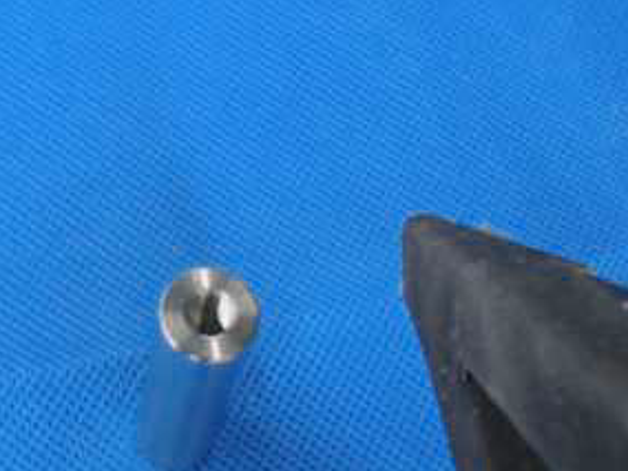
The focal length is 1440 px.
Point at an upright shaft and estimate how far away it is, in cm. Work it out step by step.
Position in the image: (197, 365)
Endpoints: (151, 362), (235, 379)
Span in the image = √((235 − 151)² + (379 − 362)²) = 86 px
True span ≈ 1.1 cm
Depth = focal length × true span ÷ span in the image = 1440 × 1.1 ÷ 86 = 18.4 cm
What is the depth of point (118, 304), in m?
0.226
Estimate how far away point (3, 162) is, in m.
0.237
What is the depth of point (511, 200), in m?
0.242
